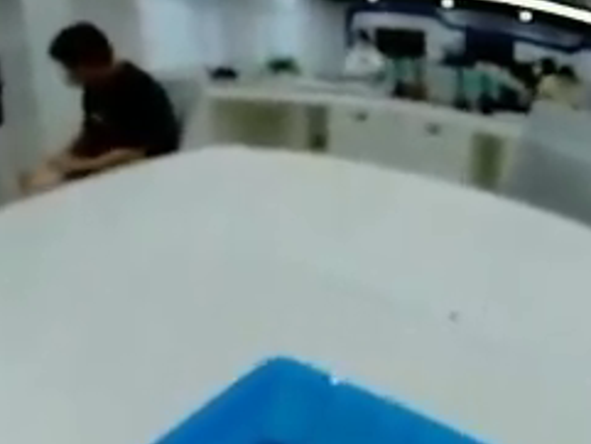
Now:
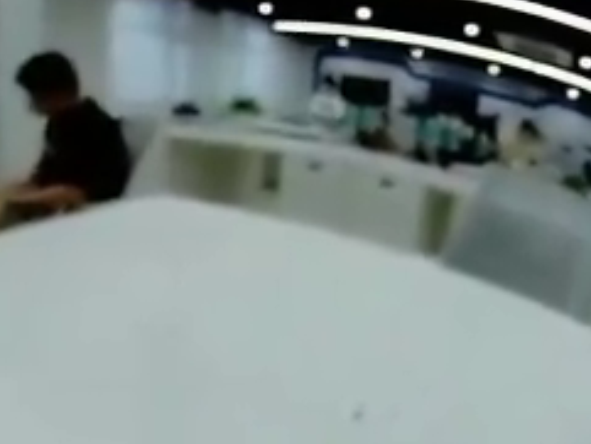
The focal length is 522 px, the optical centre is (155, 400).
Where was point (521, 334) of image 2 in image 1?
[587, 256]
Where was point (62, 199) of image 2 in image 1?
[117, 160]
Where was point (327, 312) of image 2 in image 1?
[405, 235]
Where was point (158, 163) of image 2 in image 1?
[205, 123]
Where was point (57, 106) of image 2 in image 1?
[94, 75]
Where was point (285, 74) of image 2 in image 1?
[318, 33]
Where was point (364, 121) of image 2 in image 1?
[403, 74]
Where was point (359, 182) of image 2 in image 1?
[406, 131]
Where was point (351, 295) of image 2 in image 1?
[424, 221]
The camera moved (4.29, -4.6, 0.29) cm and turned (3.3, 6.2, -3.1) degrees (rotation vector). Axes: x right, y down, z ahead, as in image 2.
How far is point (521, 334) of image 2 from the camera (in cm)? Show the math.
Same point in image 1: (587, 256)
Lens distortion: too large to triangulate
Estimated depth ≈ 58.2 cm
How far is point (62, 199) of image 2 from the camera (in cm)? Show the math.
Same point in image 1: (117, 160)
Lens distortion: too large to triangulate
Estimated depth ≈ 172.1 cm
